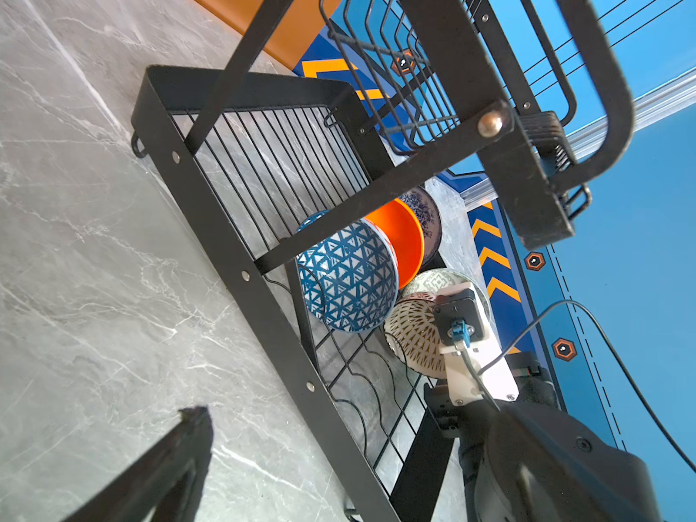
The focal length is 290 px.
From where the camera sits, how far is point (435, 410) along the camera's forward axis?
269 mm

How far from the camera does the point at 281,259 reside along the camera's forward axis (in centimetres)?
20.4

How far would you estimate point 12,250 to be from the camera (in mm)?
188

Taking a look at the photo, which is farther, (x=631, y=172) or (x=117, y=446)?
(x=631, y=172)

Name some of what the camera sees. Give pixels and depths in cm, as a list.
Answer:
- blue triangle bowl (346, 275): 29.3 cm
- dish rack (210, 215): 22.0 cm

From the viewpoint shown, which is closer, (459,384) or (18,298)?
(18,298)

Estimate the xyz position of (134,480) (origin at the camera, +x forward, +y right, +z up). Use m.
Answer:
(0.065, -0.046, -0.045)

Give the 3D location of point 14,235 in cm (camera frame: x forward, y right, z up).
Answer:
(19.0, -21.0, 1.5)

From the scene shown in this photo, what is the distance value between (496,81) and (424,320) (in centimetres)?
32.1

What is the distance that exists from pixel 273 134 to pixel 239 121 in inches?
1.69

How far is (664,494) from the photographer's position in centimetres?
50.3

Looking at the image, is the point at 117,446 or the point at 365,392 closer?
the point at 117,446

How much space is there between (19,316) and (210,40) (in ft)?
1.07

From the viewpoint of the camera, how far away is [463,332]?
8.46 inches

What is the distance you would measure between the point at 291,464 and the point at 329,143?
1.231 ft

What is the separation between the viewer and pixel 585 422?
1.943ft

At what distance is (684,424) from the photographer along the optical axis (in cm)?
49.7

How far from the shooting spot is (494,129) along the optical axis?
0.11 m
